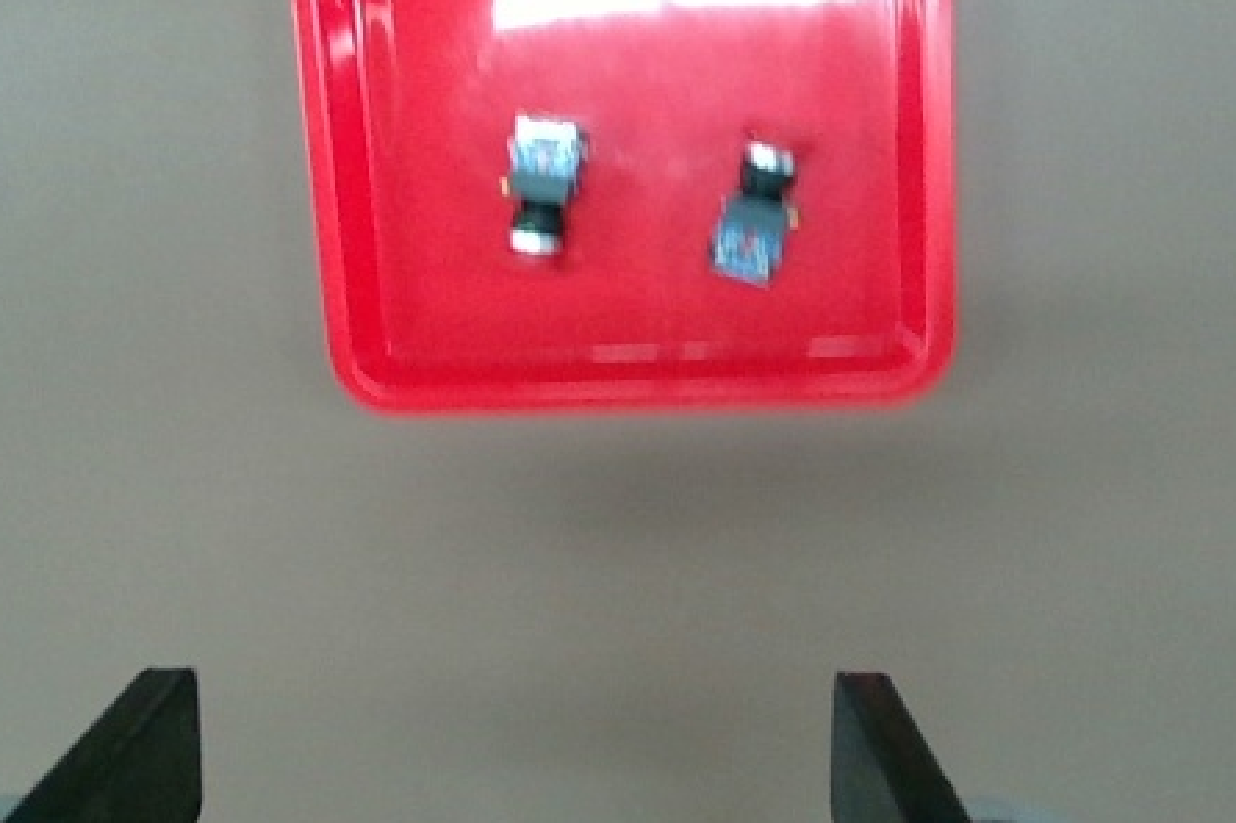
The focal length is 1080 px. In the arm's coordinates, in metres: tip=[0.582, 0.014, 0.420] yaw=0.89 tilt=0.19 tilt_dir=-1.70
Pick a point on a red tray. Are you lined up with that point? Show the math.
Red tray: at (694, 20)
Spot straight below the gripper: (695, 258)
Offset right in the picture ≈ 0.000 m
Offset up in the picture ≈ 0.124 m
Picture right, in the arm's axes = (cos(yaw), sin(yaw)) = (cos(0.89), sin(0.89)) = (0.629, 0.777)
Picture up, in the arm's axes = (-sin(yaw), cos(yaw)) = (-0.777, 0.629)
Move = offset right × picture right + offset up × picture up = 0.000 × (0.629, 0.777) + 0.124 × (-0.777, 0.629) = (-0.096, 0.078) m
New position = tip + move = (0.582, 0.014) + (-0.096, 0.078) = (0.486, 0.092) m
Length of the move = √((-0.096)² + 0.078²) = 0.124 m
Lined up (within 0.02 m)? 0.124 ≥ 0.02, so no
